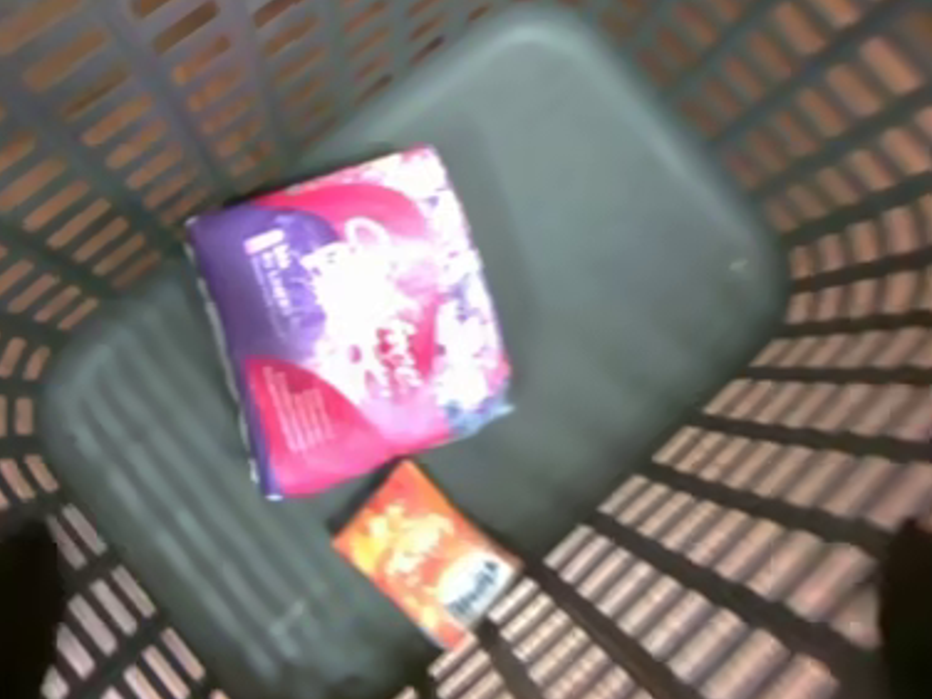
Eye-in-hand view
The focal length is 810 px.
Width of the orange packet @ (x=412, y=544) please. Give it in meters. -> roughly 0.047 meters
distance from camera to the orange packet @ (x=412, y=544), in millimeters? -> Looks like 366 millimeters.
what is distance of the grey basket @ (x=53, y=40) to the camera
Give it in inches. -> The depth is 8.9 inches.
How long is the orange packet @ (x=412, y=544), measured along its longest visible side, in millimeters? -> About 74 millimeters, I think.
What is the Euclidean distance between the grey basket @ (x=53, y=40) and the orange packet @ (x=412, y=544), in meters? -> It comes to 0.253 meters.
